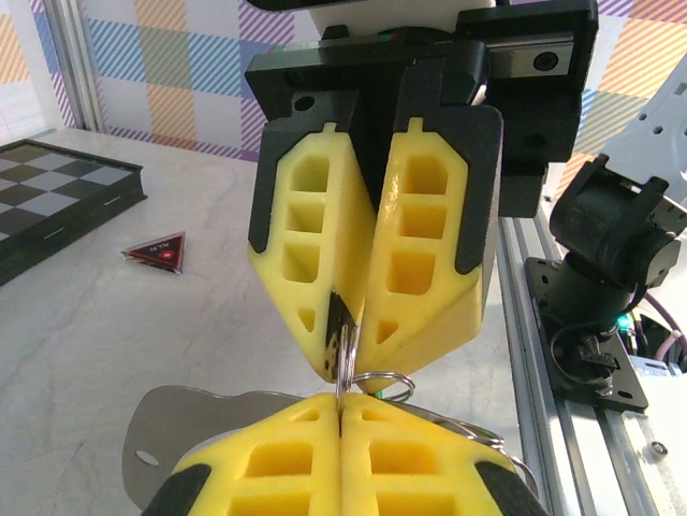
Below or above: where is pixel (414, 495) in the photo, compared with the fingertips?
below
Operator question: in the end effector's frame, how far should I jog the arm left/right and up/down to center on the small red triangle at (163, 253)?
left by 6.9 inches, down by 4.3 inches
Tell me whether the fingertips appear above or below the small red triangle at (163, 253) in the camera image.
below
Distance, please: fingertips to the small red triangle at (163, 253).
about 14.9 inches
